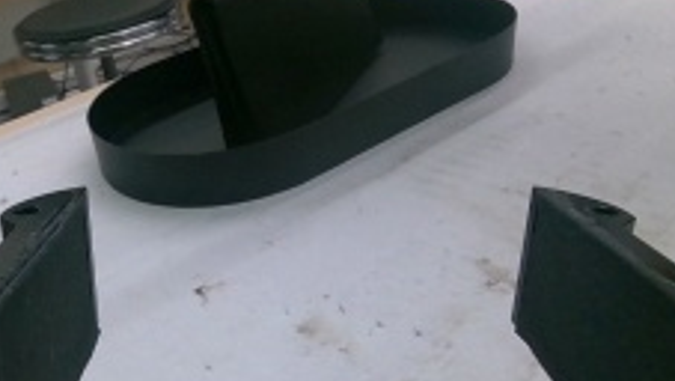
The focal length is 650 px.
Report the point-to-point distance between the point at (298, 189) and the point at (63, 123).
A) 0.429 metres B) 0.200 metres
Answer: B
Can you measure the point at (13, 55) to the point at (165, 305)?
A) 1.842 metres B) 3.776 metres C) 0.899 metres
Answer: A
What's the distance to the point at (13, 55) from the camera position?
A) 1.197 metres B) 1.807 metres C) 0.793 metres D) 0.525 metres
Answer: B
Checking: how far is the point at (587, 25) from my camera right now?
A) 0.257 metres B) 0.939 metres C) 0.491 metres
Answer: C
how far is it the point at (587, 25) to the point at (405, 156)
A) 0.101 metres B) 0.225 metres C) 0.151 metres
Answer: B
distance from camera to the point at (63, 123)?
A) 0.212 metres B) 0.425 metres
Answer: B
How far into the scene is the point at (263, 16), counting from the camera?
A) 0.201 metres B) 0.345 metres C) 0.117 metres
Answer: B
the depth at the point at (298, 189)?
A) 0.326 metres B) 0.076 metres C) 0.157 metres D) 0.037 metres
Answer: A
